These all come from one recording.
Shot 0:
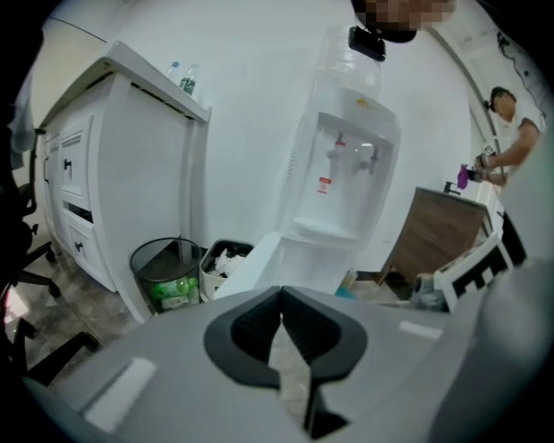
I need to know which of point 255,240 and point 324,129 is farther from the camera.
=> Point 255,240
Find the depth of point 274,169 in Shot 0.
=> 53.5 cm
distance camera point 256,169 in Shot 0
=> 53.0 cm
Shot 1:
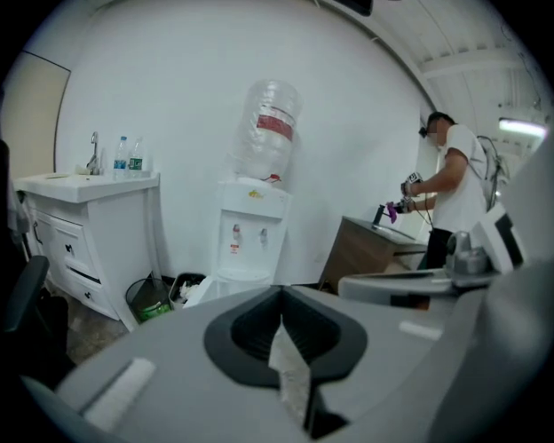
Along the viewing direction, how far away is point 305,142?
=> 70.2 cm
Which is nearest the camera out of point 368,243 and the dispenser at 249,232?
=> The dispenser at 249,232
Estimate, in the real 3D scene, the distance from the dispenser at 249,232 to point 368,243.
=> 71.1 cm
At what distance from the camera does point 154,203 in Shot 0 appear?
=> 36.2 cm
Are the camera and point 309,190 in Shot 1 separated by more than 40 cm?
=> Yes
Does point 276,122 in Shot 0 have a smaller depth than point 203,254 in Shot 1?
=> Yes
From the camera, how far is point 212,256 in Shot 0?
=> 49.1 cm
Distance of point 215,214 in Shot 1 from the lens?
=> 46.2 cm
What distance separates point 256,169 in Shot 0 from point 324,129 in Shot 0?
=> 32.1 cm
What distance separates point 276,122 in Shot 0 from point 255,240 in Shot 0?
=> 52.8 cm
